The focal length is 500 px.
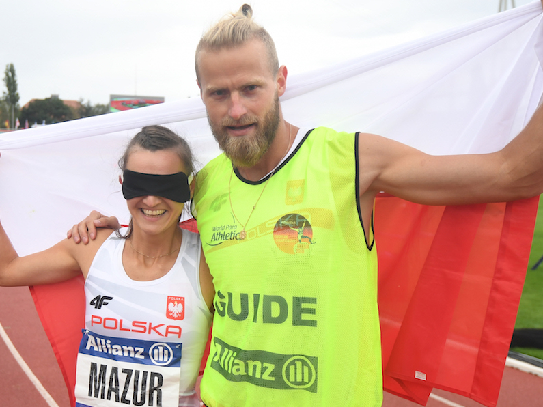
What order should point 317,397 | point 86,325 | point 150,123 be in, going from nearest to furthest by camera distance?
point 317,397 < point 86,325 < point 150,123

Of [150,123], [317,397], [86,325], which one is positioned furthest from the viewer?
[150,123]

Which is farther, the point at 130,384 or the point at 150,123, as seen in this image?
the point at 150,123

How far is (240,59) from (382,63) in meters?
0.91

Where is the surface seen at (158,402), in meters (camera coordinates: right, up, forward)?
(-0.46, -0.81, 1.99)

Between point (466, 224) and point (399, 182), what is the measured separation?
531 mm

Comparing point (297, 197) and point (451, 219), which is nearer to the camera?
point (297, 197)

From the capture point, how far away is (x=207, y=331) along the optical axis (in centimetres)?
208

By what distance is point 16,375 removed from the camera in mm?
5501

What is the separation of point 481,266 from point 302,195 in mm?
883

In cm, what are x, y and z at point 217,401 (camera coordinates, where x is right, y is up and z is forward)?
(-20, -74, 185)

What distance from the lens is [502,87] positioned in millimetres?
2205

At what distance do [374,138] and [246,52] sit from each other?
1.81ft

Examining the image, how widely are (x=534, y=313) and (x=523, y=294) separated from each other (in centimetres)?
117

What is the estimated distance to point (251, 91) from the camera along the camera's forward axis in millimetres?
1821

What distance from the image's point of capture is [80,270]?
92.8 inches

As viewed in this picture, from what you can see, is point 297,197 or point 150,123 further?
point 150,123

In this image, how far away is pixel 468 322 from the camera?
85.8 inches

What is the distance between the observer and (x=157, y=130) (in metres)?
2.17

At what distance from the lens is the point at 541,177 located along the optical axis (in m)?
1.80

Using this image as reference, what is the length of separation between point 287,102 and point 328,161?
0.82 m

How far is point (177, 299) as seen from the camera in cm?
201

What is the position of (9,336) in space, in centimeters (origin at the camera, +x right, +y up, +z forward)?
(-362, -183, 663)
